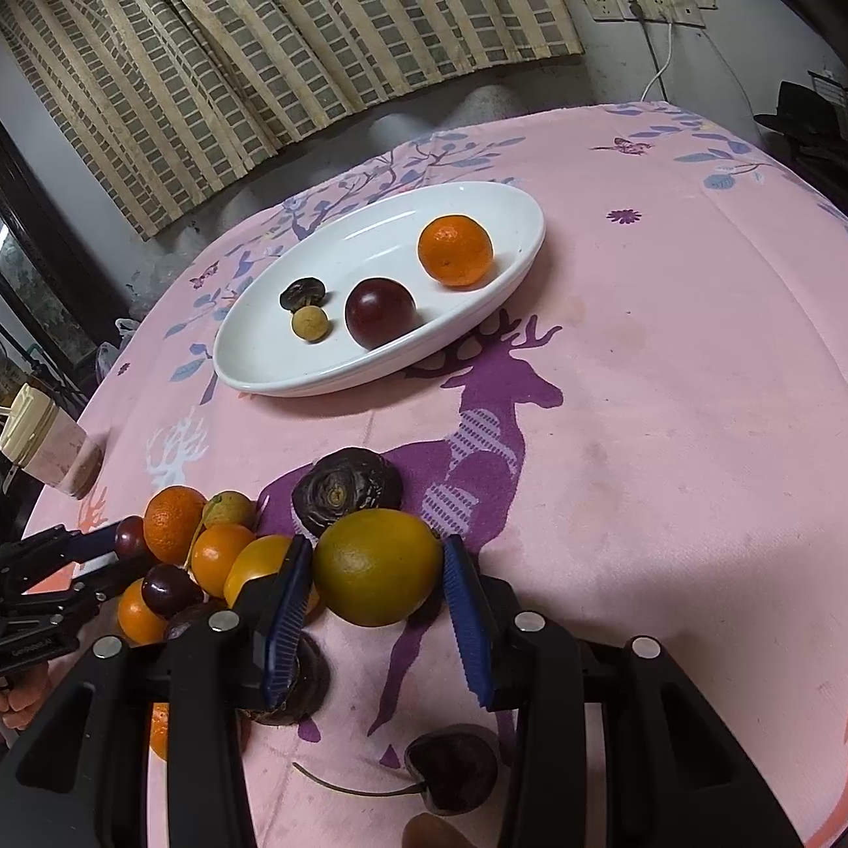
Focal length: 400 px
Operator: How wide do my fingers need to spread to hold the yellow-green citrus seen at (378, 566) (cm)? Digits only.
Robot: 3.9
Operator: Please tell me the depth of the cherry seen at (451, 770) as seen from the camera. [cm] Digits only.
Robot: 8.3
